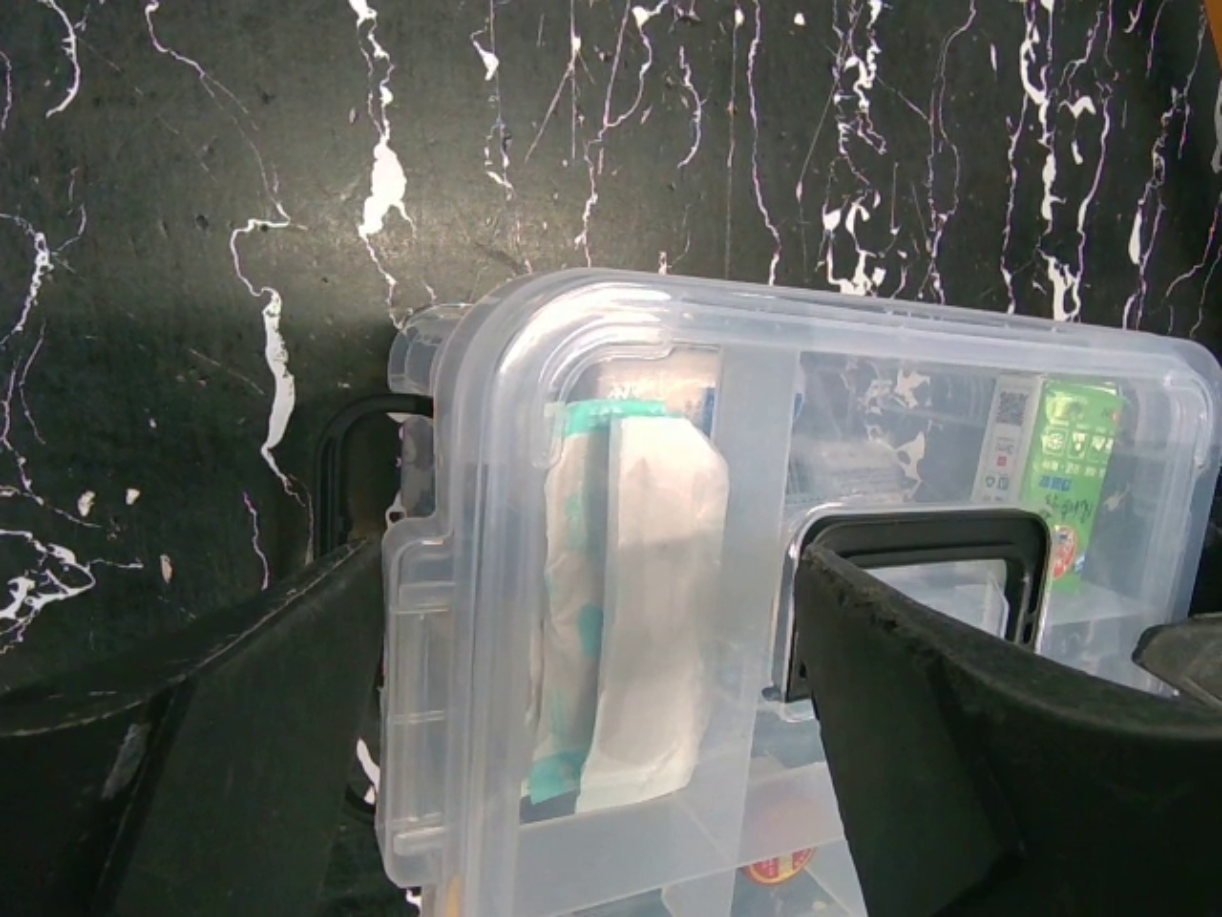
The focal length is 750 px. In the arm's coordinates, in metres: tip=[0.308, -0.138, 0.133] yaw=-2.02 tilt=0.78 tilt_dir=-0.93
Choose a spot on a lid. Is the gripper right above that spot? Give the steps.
Lid: pixel (646, 434)
Spot straight below the gripper: (583, 555)
Offset right in the picture: about 0.012 m
Offset up in the picture: about 0.025 m
Picture right, in the arm's axes = (cos(yaw), sin(yaw)) = (cos(-2.02), sin(-2.02)) = (-0.434, -0.901)
Picture up, in the arm's axes = (-sin(yaw), cos(yaw)) = (0.901, -0.434)
Move = offset right * picture right + offset up * picture up = 0.012 * (-0.434, -0.901) + 0.025 * (0.901, -0.434) = (0.017, -0.022) m
New position = tip + move = (0.308, -0.138) + (0.017, -0.022) = (0.325, -0.160) m
Distance to move = sqrt(0.017^2 + (-0.022)^2) = 0.028 m
Lined up (within 0.02 m)? 0.028 >= 0.02, so no
